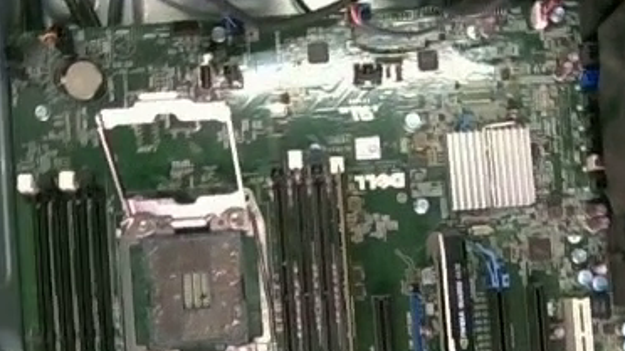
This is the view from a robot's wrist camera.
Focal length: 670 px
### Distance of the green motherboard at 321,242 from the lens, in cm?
34.6 cm

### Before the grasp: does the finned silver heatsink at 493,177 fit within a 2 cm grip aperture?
nope

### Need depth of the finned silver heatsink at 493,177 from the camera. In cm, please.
34.8 cm

